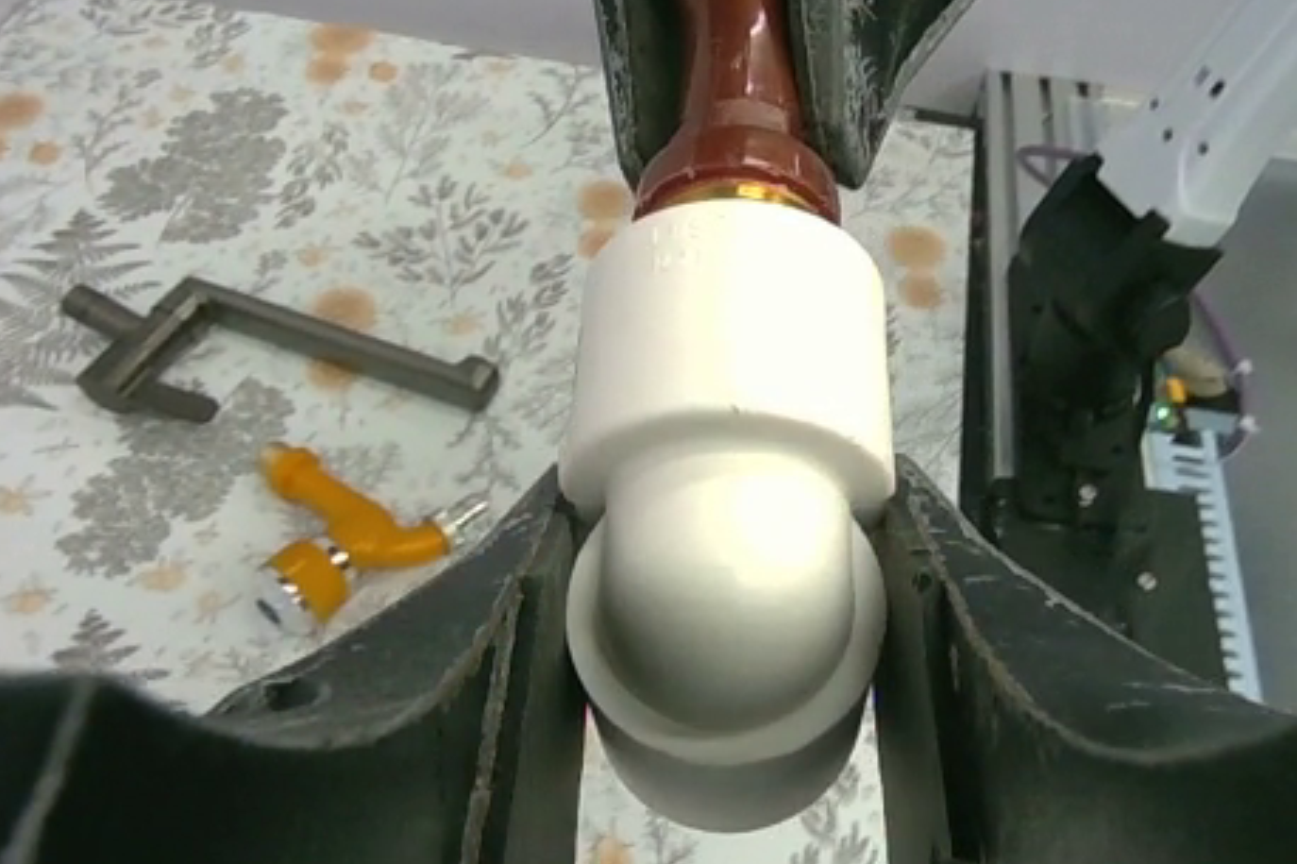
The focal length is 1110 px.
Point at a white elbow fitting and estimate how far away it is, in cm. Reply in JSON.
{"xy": [726, 451], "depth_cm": 11.2}
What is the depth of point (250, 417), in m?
0.589
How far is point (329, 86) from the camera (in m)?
0.778
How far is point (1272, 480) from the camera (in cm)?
61.8
